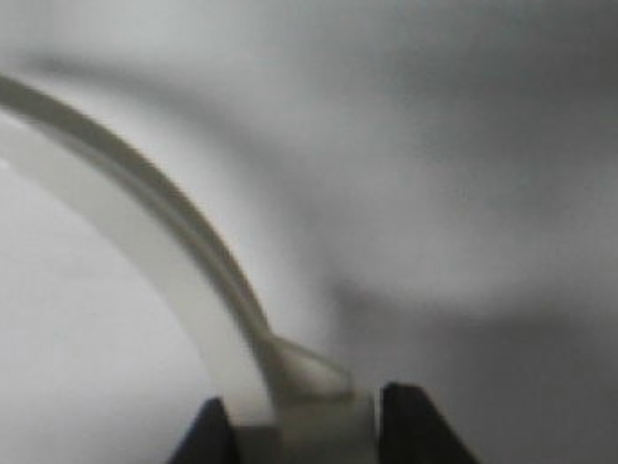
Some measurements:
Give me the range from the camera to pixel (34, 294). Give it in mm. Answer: The estimated depth of pixel (34, 294) from the camera is 154 millimetres.
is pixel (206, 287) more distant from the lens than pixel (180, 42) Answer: No
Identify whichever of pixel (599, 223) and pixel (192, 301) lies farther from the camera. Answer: Given pixel (599, 223) and pixel (192, 301), the farther one from the lens is pixel (599, 223).
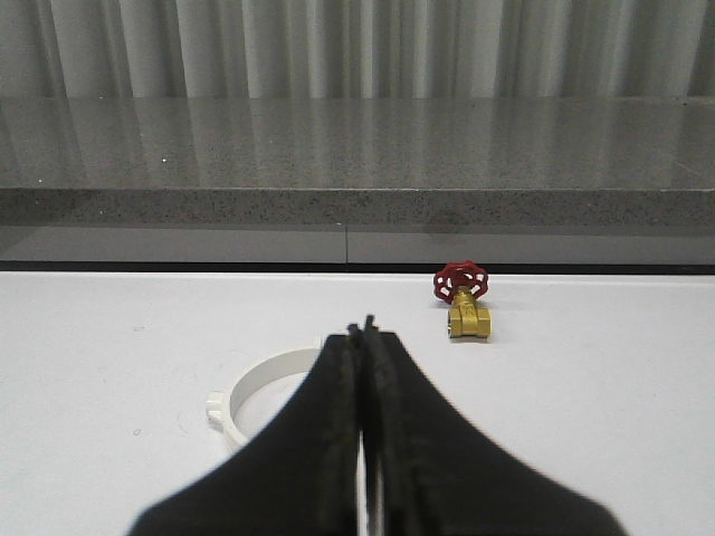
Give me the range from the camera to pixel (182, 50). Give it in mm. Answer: The estimated depth of pixel (182, 50) from the camera is 1078 millimetres.
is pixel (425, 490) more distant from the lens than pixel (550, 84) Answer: No
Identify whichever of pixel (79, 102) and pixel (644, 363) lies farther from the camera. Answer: Given pixel (79, 102) and pixel (644, 363), the farther one from the lens is pixel (79, 102).
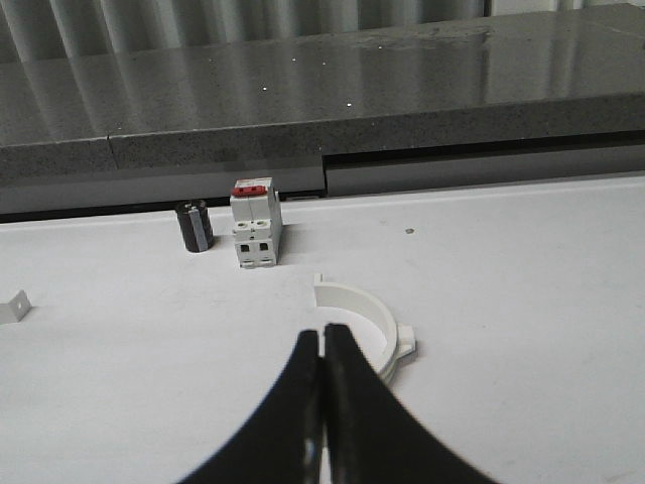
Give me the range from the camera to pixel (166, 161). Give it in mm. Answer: The estimated depth of pixel (166, 161) from the camera is 545 millimetres.
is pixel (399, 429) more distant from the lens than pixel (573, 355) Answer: No
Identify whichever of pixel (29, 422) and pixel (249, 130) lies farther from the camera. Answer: Given pixel (29, 422) and pixel (249, 130), the farther one from the lens is pixel (249, 130).
